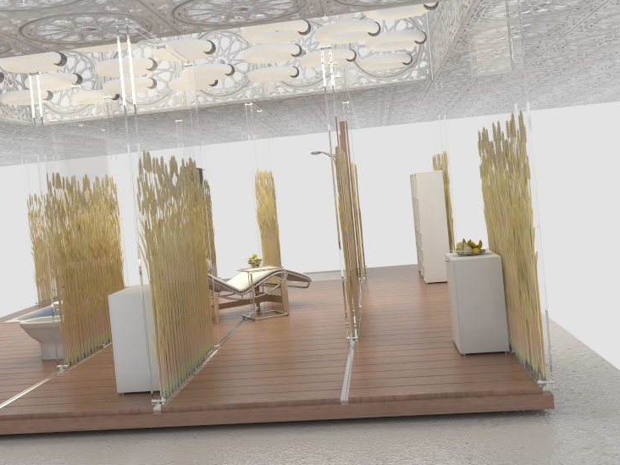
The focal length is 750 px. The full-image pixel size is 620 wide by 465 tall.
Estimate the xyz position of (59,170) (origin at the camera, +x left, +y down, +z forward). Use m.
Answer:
(2.24, -0.55, 6.59)

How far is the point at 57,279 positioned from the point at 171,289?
1526 mm

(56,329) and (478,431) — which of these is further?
(56,329)

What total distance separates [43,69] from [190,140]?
301cm

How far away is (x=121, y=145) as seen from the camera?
53.8ft

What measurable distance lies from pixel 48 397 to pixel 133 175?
1850mm

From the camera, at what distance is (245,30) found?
25.0 feet

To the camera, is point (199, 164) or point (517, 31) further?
point (199, 164)

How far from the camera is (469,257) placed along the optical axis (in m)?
5.81

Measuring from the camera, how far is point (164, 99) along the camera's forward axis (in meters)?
5.65

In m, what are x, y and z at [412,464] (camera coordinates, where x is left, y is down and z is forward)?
(-0.54, 1.24, 4.10)

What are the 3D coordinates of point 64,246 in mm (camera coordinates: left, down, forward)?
(2184, 129, 6576)

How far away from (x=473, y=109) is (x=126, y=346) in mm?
12361

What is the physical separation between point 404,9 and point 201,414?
15.0 ft

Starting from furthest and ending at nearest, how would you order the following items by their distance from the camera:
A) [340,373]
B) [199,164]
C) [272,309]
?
[272,309] → [199,164] → [340,373]

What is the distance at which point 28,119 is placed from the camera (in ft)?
37.4

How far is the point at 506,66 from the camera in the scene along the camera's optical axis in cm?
484

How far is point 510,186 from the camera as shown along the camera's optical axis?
510cm

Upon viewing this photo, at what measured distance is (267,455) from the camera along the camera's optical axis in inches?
174

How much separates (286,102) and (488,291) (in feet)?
22.6

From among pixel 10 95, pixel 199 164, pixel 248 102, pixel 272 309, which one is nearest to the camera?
pixel 199 164

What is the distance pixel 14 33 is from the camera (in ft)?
18.7

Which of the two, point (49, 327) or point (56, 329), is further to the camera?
point (49, 327)
